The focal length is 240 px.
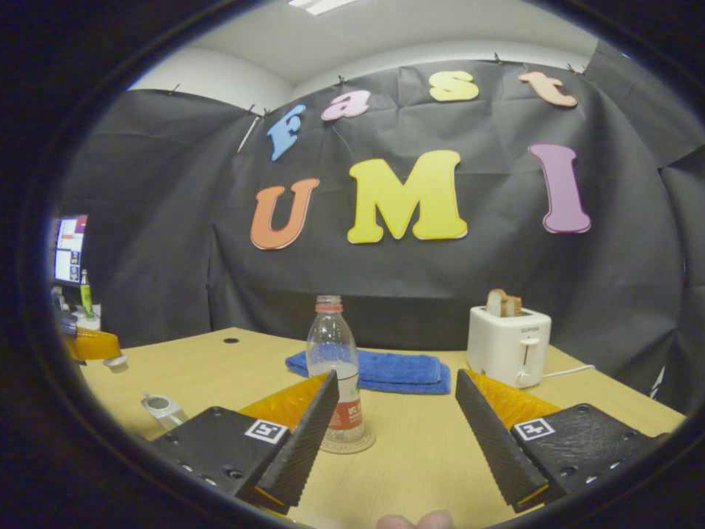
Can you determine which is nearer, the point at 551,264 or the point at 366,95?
the point at 551,264

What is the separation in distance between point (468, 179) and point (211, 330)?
1380mm

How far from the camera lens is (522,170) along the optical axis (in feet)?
1.633

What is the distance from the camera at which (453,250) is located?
0.587m

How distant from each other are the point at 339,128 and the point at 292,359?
0.979 meters

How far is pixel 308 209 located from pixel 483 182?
60.5cm

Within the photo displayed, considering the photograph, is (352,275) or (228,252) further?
(228,252)

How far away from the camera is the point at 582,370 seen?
281 mm

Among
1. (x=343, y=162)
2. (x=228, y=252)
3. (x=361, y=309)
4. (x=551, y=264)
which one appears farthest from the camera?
(x=228, y=252)

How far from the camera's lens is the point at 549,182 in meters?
0.447

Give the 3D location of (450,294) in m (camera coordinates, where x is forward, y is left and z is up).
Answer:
(0.583, -0.260, -0.091)

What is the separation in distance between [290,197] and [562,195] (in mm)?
954

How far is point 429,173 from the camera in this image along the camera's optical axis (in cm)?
64.5

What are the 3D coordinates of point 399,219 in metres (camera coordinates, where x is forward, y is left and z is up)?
(0.670, -0.136, 0.152)

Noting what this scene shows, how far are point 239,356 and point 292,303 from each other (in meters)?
0.300

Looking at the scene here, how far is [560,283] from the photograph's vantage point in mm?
442

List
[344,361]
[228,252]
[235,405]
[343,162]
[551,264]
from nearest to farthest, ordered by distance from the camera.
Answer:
[344,361]
[235,405]
[551,264]
[343,162]
[228,252]

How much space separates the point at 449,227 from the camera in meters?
0.599

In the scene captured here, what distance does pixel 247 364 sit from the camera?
20.95 inches

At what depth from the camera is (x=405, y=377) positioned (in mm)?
426

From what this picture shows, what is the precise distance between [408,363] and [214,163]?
1488 millimetres

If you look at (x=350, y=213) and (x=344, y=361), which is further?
(x=350, y=213)

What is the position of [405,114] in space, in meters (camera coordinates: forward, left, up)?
(0.727, -0.168, 0.671)
